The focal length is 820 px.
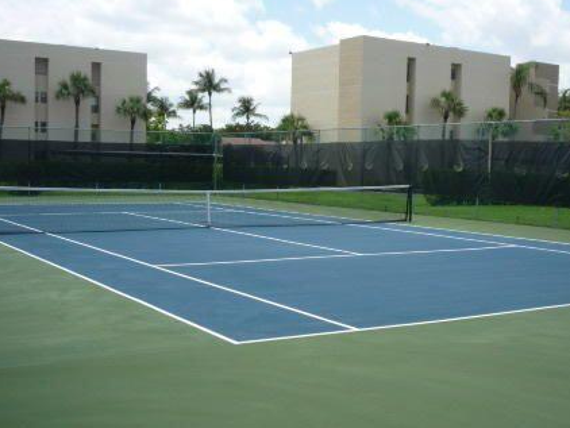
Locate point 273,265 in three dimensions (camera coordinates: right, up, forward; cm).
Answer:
(-16, -73, 1170)

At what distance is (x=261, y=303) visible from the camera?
28.3ft

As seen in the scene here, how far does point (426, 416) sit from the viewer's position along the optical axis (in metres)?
4.85

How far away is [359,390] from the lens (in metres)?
5.39

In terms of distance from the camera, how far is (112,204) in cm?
2493

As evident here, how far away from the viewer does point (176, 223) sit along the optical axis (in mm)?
18624

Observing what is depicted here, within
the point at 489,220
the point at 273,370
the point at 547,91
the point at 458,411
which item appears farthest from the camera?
the point at 547,91

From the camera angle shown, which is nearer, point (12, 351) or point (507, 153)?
point (12, 351)

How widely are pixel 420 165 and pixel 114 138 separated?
35.8m

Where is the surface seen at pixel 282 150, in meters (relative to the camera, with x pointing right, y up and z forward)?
(-0.07, 2.36, 30.72)

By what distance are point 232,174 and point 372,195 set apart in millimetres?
8754

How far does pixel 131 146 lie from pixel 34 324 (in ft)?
83.0

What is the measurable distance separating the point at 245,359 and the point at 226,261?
586cm

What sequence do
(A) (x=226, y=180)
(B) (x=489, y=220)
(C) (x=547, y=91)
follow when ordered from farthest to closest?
(C) (x=547, y=91) → (A) (x=226, y=180) → (B) (x=489, y=220)

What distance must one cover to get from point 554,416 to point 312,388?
156 centimetres

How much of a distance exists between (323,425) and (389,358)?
172 cm

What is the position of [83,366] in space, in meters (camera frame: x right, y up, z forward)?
(-1.45, -1.10, 5.95)

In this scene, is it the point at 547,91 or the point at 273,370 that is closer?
the point at 273,370

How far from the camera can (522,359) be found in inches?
248

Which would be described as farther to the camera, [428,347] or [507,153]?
[507,153]

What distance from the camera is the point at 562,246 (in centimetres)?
1485

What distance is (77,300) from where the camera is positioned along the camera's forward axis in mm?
8664

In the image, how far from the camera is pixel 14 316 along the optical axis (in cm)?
778
